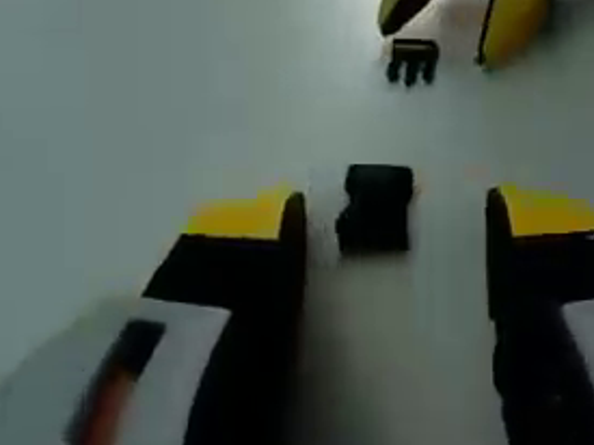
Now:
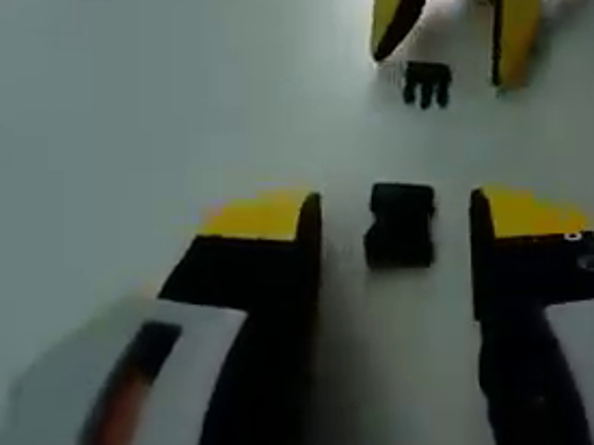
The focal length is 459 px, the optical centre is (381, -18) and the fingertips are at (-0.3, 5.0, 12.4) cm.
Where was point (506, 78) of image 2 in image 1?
[492, 56]
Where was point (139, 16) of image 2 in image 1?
[132, 7]
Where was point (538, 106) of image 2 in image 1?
[546, 89]
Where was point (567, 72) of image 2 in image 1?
[578, 54]
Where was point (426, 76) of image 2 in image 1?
[413, 54]
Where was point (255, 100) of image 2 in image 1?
[251, 88]
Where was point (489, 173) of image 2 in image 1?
[496, 162]
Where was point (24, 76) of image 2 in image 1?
[19, 71]
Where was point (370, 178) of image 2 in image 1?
[349, 161]
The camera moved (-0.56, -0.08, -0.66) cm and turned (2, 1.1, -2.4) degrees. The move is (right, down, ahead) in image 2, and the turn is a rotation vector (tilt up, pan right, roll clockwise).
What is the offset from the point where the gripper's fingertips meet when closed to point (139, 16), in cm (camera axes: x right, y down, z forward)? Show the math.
In image 1: (132, 7)
Lens distortion: too large to triangulate
Depth by eye ≈ 25.8 cm
Right of the camera ≈ -15.1 cm
Down from the camera ≈ 2.1 cm
Offset = (right, down, depth) − fingertips = (-15.1, 2.1, 25.8) − (-0.3, 5.0, 12.4) = (-14.8, -2.9, 13.4) cm
Between the fingers? no
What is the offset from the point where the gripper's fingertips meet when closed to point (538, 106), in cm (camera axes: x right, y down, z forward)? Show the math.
In image 1: (546, 89)
Lens distortion: too large to triangulate
Depth by eye ≈ 18.4 cm
Right of the camera ≈ 6.8 cm
Down from the camera ≈ 5.4 cm
Offset = (right, down, depth) − fingertips = (6.8, 5.4, 18.4) − (-0.3, 5.0, 12.4) = (7.1, 0.4, 6.0) cm
Between the fingers? no
